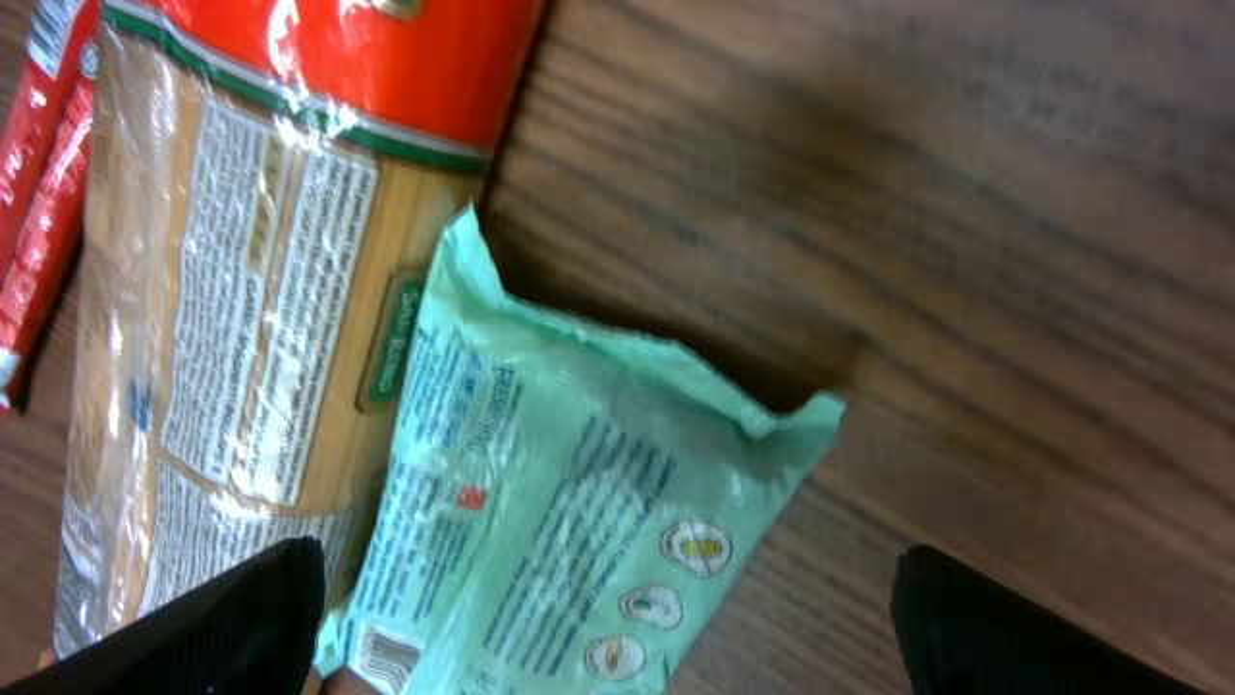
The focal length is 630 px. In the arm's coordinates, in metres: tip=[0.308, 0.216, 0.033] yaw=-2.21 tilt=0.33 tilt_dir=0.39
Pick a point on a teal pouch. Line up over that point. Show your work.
Teal pouch: at (593, 479)
Going straight down, the gripper lands at: (638, 520)
Error right in the image ≈ -0.008 m
Error up in the image ≈ 0.007 m
Image right, in the arm's axes = (cos(yaw), sin(yaw)) = (cos(-2.21), sin(-2.21)) = (-0.597, -0.803)
Image up, in the arm's axes = (-sin(yaw), cos(yaw)) = (0.803, -0.597)
Move = error right × image right + error up × image up = -0.008 × (-0.597, -0.803) + 0.007 × (0.803, -0.597) = (0.010, 0.002) m
Goal = tip + move = (0.308, 0.216) + (0.010, 0.002) = (0.318, 0.218) m
Distance to move = √(0.010² + 0.002²) = 0.010 m
Lined up to begin with (within 0.02 m)? 0.010 < 0.02, so yes
